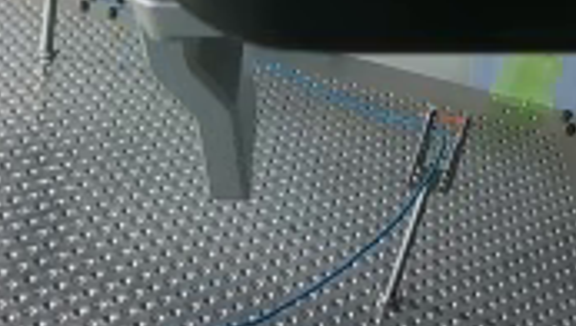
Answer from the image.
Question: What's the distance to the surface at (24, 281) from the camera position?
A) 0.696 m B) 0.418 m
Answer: A

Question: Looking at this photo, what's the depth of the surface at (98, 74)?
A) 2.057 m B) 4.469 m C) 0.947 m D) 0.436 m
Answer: C

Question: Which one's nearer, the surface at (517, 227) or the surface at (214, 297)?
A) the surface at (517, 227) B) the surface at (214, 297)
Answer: B

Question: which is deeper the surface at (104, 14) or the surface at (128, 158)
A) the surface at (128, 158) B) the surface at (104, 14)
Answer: B

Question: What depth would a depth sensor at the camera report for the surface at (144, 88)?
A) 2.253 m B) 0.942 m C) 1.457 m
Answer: B

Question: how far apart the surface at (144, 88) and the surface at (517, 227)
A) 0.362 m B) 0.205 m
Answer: A

